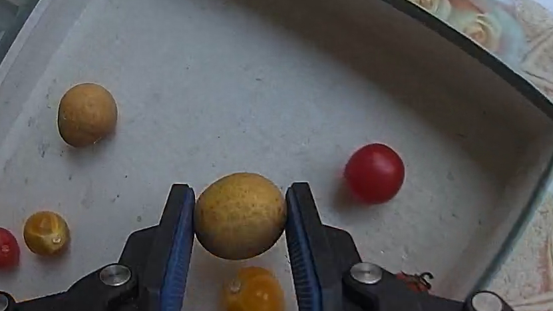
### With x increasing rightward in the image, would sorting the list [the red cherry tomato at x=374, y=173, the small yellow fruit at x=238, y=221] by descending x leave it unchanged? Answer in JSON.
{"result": "yes"}

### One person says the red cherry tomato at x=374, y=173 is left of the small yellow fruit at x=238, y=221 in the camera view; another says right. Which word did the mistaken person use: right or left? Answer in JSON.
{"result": "left"}

